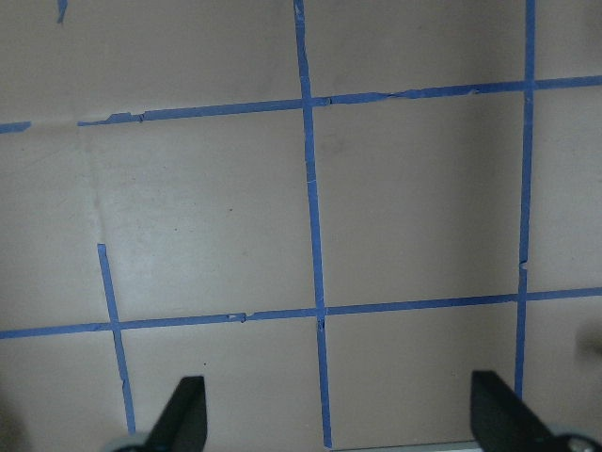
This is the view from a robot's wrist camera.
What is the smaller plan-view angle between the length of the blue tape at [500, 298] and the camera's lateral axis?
5 degrees

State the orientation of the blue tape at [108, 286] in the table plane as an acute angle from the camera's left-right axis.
86 degrees

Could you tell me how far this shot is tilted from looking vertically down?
12 degrees

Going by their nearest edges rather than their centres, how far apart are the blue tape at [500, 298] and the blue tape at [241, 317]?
0.5 in

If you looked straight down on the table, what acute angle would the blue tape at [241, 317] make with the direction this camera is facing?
84 degrees

